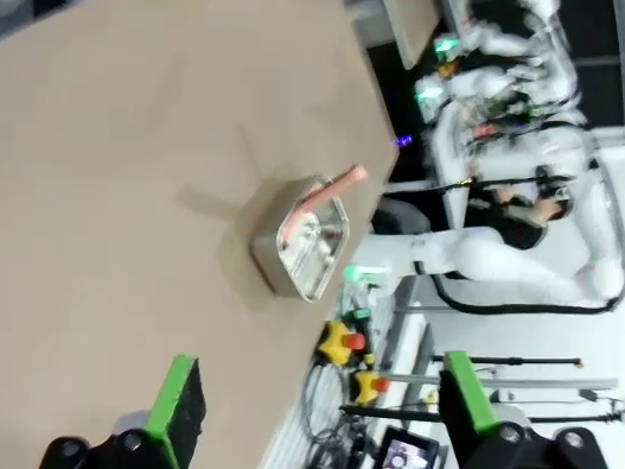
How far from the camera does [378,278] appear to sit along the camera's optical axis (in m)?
1.140

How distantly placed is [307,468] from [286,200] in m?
0.642

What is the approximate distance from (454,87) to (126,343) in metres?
1.927

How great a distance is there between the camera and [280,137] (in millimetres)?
657

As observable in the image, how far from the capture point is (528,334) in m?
2.796

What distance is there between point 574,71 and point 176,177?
15.791 ft

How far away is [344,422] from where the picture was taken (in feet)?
3.383

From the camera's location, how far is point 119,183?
0.402 meters

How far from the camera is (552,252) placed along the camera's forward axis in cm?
318.9

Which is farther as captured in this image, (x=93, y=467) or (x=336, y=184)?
(x=336, y=184)

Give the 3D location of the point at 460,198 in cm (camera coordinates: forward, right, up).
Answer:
(237.7, 85.1, 20.7)

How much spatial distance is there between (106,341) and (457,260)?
0.840 meters

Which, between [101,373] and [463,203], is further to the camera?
[463,203]

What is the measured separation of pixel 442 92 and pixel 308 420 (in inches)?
64.54

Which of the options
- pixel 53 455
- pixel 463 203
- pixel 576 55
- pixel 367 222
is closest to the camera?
pixel 53 455

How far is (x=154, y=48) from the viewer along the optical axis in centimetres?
44.6

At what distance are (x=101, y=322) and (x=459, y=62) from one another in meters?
2.458

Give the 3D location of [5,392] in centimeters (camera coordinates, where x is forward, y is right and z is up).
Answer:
(27.6, -25.5, -12.9)

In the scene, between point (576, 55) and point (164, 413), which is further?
point (576, 55)

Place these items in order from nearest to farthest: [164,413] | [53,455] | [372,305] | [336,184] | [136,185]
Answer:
[53,455] < [164,413] < [136,185] < [336,184] < [372,305]

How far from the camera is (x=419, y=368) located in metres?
1.453

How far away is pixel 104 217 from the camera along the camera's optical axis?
1.263 feet

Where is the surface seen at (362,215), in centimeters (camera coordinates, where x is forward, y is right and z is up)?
(89.5, 10.4, 4.0)
